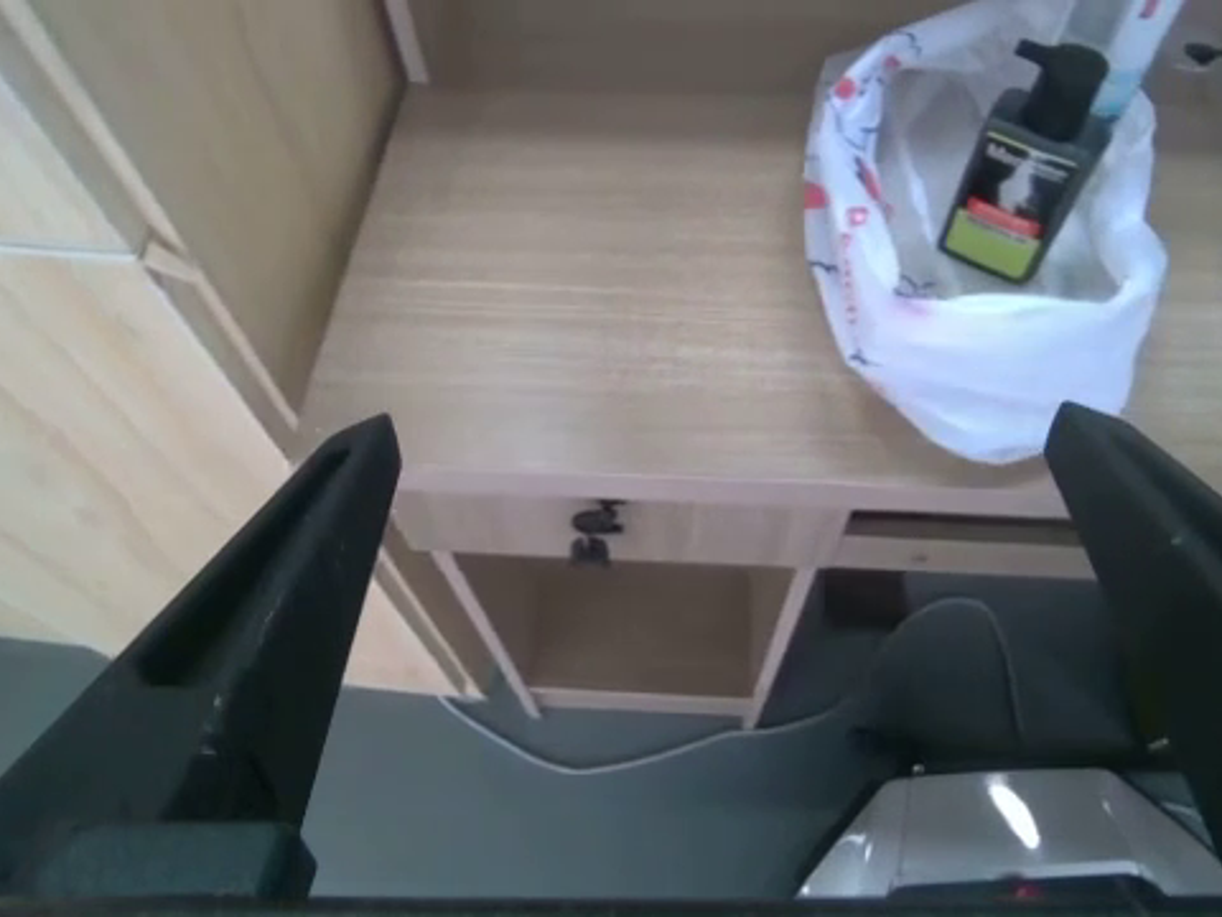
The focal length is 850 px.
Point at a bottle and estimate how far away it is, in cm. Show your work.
Pixel: (1039, 143)
Edges: (982, 135), (1084, 180)
Size in pixels = sqrt((1084 - 982)**2 + (180 - 135)**2) = 111 px
True size ~ 5.9 cm
Depth = focal length * true size / size in pixels = 850 * 5.9 / 111 = 45.2 cm
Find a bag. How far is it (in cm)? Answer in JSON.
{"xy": [978, 347], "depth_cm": 39.0}
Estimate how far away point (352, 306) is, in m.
0.509
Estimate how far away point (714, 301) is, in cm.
51.1
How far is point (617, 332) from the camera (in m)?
0.499
